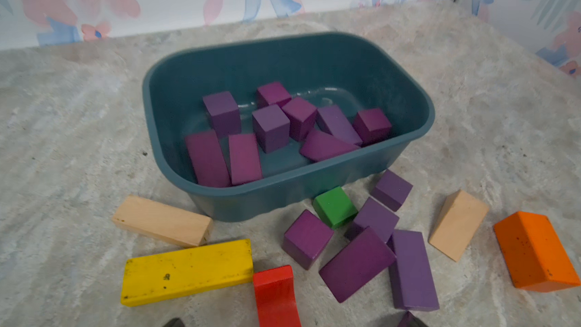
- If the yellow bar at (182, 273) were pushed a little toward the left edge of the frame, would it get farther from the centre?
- Yes
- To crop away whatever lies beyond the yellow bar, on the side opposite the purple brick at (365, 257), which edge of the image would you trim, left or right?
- Left
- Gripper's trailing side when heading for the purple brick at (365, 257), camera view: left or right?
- Left
